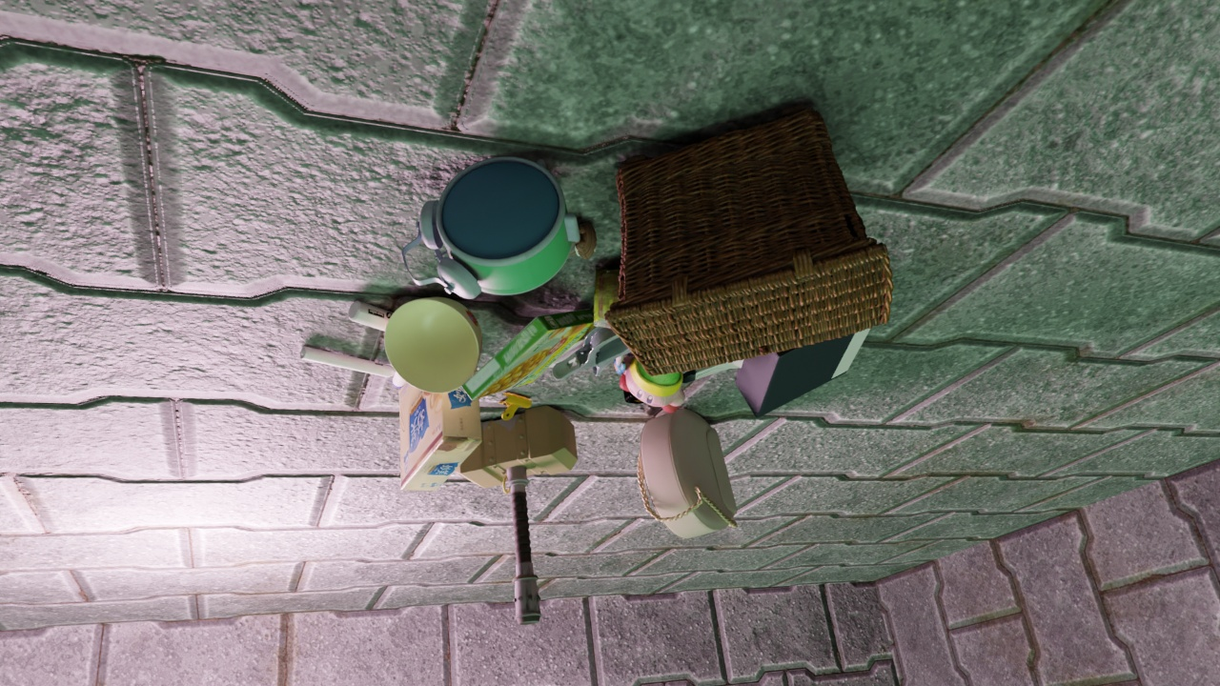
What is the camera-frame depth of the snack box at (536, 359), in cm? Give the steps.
Edges: (475, 399), (585, 309)
Actual span across the view ≈ 17.4 cm
Span in the image = sqrt((585 - 475)^2 + (399 - 309)^2) = 142 px
Focal length ≈ 870 px
Distance = focal length * actual span / span in the image = 870 * 17.4 / 142 = 106.6 cm
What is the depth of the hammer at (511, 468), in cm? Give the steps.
Edges: (566, 415), (517, 621)
Actual span across the view ≈ 33.8 cm
Span in the image = sqrt((566 - 517)^2 + (621 - 415)^2) = 212 px
Distance = focal length * actual span / span in the image = 870 * 33.8 / 212 = 138.7 cm
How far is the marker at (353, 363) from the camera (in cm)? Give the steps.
Edges: (300, 351), (395, 372)
Actual span across the view ≈ 12.9 cm
Span in the image = sqrt((395 - 300)^2 + (372 - 351)^2) = 97 px
Distance = focal length * actual span / span in the image = 870 * 12.9 / 97 = 115.7 cm
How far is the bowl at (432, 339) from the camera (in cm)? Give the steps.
Edges: (384, 344), (481, 344)
Actual span across the view ≈ 11.8 cm
Span in the image = 481 - 384 = 97 px
Distance = focal length * actual span / span in the image = 870 * 11.8 / 97 = 105.8 cm
